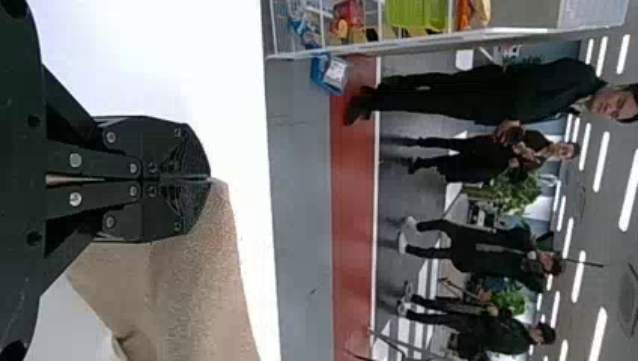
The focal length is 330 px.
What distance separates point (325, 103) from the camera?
2272mm

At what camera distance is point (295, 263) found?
216.8cm

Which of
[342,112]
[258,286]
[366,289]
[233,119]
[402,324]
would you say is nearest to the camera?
[233,119]

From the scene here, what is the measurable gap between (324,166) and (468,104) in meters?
1.072

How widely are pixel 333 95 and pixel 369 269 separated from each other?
1875 millimetres

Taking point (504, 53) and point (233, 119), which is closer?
point (233, 119)

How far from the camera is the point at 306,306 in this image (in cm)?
234.3

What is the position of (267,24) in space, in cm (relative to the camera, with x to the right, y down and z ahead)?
(-26.9, -79.8, 167.5)

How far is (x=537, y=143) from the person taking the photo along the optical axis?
3159mm

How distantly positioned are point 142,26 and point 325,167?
2.008 m

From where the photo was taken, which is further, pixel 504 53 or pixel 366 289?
pixel 504 53

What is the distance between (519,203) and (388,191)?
6051 mm

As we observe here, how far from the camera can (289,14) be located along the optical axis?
1609mm

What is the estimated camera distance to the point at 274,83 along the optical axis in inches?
70.60

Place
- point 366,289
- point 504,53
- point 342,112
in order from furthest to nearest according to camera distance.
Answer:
point 504,53 > point 366,289 > point 342,112

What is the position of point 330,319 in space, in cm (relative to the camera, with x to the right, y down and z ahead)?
(9.2, 116.7, 269.6)

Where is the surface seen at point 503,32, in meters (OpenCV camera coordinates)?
(0.661, -0.528, 1.159)

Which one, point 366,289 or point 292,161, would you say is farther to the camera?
point 366,289

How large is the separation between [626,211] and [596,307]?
5.702 ft

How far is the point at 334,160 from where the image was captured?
2.475 m

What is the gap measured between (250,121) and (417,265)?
5.028m

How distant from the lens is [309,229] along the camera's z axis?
2270 mm

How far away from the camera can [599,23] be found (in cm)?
117.7
